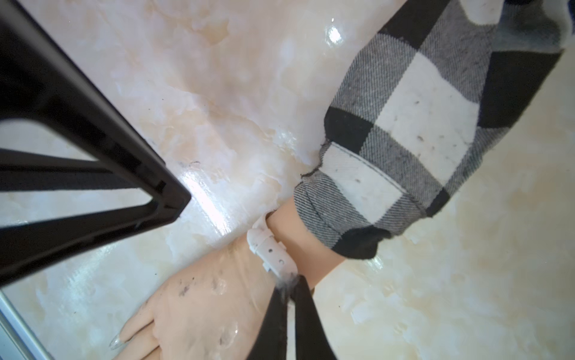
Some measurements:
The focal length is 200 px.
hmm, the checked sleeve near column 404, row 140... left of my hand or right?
Right.
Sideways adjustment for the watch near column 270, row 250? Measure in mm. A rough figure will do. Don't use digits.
Left eight millimetres.
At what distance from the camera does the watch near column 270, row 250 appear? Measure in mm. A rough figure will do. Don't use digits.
Ninety-nine millimetres.
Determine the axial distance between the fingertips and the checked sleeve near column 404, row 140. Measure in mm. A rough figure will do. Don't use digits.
Twenty-four millimetres.
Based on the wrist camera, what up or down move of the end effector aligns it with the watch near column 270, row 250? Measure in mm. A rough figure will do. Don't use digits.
Up fourteen millimetres.
